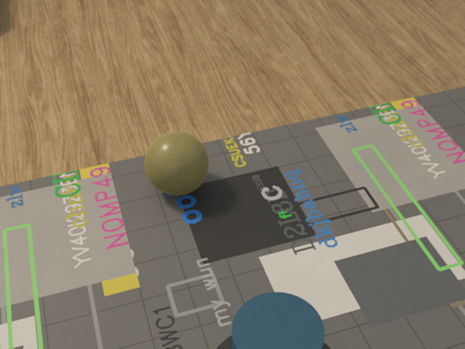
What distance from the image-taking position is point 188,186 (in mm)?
398

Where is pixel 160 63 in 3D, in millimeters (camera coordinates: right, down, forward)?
(-224, -343, 1908)

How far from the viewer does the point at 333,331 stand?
33.7 centimetres

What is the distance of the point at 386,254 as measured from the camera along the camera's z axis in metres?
0.376

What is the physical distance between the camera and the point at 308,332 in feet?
0.649

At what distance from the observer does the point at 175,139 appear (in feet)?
1.296

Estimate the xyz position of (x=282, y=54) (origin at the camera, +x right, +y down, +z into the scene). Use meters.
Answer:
(0.156, -0.378, 1.934)

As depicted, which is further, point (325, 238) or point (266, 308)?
point (325, 238)

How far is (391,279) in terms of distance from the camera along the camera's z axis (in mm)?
362

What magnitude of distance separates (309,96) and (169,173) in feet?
4.645

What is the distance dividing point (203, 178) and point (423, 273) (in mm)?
149

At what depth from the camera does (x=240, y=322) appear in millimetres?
201

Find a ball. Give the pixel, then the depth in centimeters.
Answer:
(176, 163), 38.9 centimeters

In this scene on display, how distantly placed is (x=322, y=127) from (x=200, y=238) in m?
0.142

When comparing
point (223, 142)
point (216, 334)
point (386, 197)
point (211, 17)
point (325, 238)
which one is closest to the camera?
point (216, 334)

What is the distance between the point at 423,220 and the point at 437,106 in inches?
5.06

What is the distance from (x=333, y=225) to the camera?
395mm

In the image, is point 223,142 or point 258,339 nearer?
point 258,339
